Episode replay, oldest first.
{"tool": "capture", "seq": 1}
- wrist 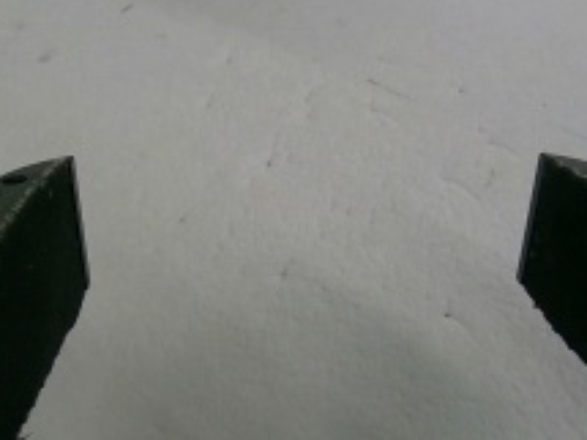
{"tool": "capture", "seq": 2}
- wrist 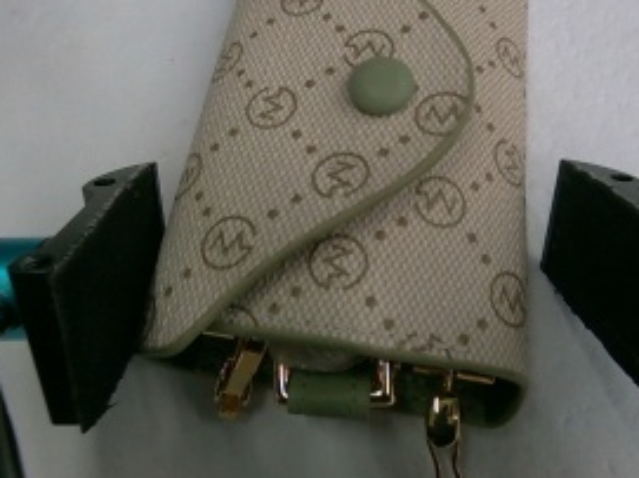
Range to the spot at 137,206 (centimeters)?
Approx. 8.1 centimeters
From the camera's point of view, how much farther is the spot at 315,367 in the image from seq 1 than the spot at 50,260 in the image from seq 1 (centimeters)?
Approx. 3.4 centimeters
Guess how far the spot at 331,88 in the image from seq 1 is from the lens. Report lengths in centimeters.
Approx. 17.2 centimeters
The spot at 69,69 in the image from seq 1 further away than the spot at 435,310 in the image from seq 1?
Yes
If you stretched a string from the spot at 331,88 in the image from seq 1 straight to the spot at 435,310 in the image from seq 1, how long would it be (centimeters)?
Approx. 7.2 centimeters
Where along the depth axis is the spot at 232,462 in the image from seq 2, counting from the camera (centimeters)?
Approx. 8.9 centimeters
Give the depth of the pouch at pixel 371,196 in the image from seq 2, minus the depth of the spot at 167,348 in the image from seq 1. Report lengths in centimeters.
-5.4 centimeters
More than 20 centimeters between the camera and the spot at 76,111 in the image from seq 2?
No
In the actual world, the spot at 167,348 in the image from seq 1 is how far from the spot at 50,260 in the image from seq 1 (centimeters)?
Approx. 4.2 centimeters
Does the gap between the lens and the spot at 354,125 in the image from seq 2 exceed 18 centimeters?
No
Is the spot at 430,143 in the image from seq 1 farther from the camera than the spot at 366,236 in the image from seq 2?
Yes
